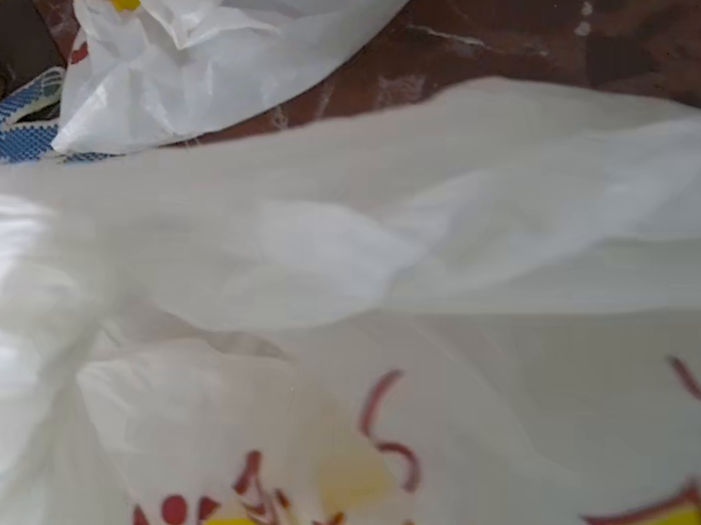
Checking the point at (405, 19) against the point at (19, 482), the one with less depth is the point at (19, 482).
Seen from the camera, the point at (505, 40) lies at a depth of 38.4 cm.
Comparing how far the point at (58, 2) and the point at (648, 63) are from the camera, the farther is the point at (58, 2).
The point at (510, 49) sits 38.2 cm from the camera.
